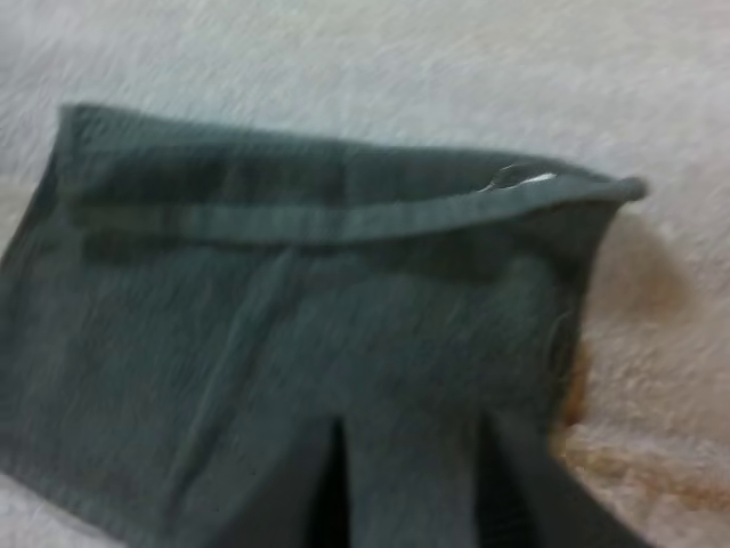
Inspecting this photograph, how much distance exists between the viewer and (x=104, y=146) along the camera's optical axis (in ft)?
1.298

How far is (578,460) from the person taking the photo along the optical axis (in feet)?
1.057

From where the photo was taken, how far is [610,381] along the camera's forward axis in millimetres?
327

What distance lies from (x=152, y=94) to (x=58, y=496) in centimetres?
22.9

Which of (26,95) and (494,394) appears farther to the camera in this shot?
(26,95)

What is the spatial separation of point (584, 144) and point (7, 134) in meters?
0.336

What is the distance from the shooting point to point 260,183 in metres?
0.375

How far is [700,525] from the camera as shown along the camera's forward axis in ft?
1.008

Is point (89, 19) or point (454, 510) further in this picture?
point (89, 19)

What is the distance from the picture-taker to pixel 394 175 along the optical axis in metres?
0.365

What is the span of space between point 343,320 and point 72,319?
154 millimetres

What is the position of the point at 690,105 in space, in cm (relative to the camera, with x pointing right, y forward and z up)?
(15.6, 34.5, 8.8)

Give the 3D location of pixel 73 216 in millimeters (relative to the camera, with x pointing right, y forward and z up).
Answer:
(-170, 397, 38)

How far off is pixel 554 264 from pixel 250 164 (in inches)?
6.65

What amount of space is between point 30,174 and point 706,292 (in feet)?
1.233

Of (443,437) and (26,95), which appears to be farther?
(26,95)

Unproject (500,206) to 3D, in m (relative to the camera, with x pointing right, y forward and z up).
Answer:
(0.063, 0.346, 0.039)

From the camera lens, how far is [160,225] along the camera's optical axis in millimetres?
383

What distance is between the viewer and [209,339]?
1.176 ft

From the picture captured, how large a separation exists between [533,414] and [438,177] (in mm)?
128

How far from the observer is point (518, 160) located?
35.6cm
